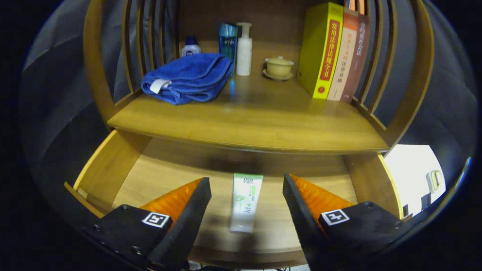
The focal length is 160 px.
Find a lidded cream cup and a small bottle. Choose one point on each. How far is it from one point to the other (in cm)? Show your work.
Lidded cream cup: pixel (279, 68), depth ≈ 44.2 cm
Small bottle: pixel (190, 48), depth ≈ 45.4 cm
Gap across the image ≈ 29.5 cm
Depth gap = 45.4 - 44.2 = 1.2 cm
Straight-line distance = √(gap across the image² + depth gap²) = √(29.5² + 1.2²) = 29.5 cm
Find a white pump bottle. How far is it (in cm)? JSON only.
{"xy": [244, 49], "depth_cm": 45.0}
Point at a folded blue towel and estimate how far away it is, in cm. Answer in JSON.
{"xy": [189, 77], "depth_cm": 29.8}
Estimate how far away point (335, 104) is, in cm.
36.2
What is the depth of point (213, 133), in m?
0.23
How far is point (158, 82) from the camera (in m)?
0.29
